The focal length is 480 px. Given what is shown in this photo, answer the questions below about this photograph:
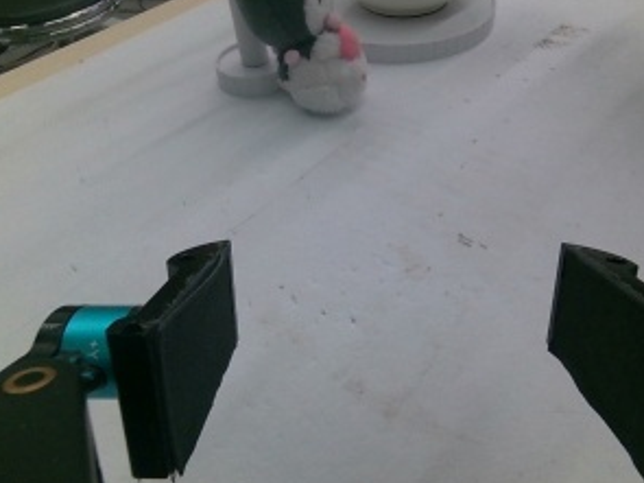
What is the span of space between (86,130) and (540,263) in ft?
0.974

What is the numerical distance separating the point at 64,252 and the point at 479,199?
0.224 meters

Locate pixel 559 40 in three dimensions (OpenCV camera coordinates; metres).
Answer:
(0.189, -0.159, 0.366)

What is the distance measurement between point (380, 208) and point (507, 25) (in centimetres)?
24.0

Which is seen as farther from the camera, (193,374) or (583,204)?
(583,204)

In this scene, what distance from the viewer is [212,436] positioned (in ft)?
0.609

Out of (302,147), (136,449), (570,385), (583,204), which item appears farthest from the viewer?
(302,147)

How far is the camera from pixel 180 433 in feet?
0.247

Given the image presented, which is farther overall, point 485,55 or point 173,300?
point 485,55

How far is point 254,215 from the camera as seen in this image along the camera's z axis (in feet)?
0.862

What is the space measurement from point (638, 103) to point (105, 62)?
39.6 centimetres

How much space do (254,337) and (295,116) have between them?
6.56 inches

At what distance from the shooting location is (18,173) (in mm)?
301

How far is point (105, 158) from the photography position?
306 millimetres

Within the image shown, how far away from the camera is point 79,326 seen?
8.1 centimetres

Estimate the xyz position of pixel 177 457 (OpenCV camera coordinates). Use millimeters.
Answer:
(-22, 34, 74)

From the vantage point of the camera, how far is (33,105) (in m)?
0.353

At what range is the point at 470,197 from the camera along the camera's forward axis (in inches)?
10.23

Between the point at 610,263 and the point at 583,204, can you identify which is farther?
the point at 583,204

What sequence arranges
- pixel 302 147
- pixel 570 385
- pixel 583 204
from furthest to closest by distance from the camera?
pixel 302 147, pixel 583 204, pixel 570 385

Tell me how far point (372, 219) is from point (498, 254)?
0.067m

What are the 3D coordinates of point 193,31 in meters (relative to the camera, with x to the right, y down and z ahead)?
(-0.109, -0.179, 0.413)

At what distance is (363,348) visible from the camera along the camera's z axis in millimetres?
205
